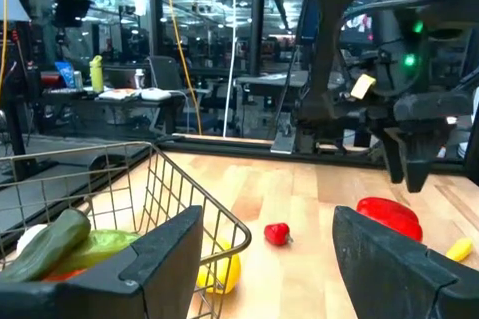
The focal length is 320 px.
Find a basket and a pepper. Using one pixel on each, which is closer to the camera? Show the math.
Basket: at (80, 184), depth: about 57.5 cm
Pepper: at (277, 230), depth: about 42.5 cm
Comparison: 42.5 < 57.5
Answer: pepper
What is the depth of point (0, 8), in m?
2.532
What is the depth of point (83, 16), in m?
3.321
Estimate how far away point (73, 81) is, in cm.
220.8
